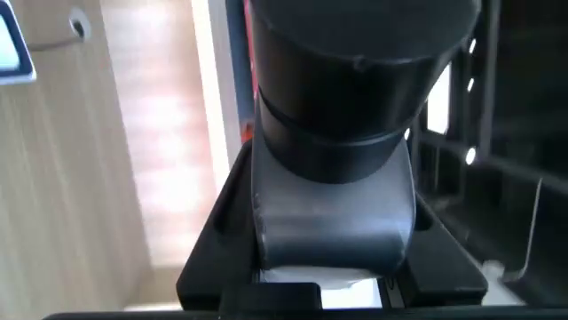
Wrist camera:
- Give me the depth of the point at (51, 29). [millimeters] A rough figure will do. Return JSON.
- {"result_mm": 484}
- Camera distance of the point at (14, 294)? [millimeters] A rough figure will do. Return JSON.
- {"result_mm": 376}
- The point at (242, 272) is how far from the point at (299, 240)? [millimeters] A rough figure will do. Return JSON.
- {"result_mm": 16}
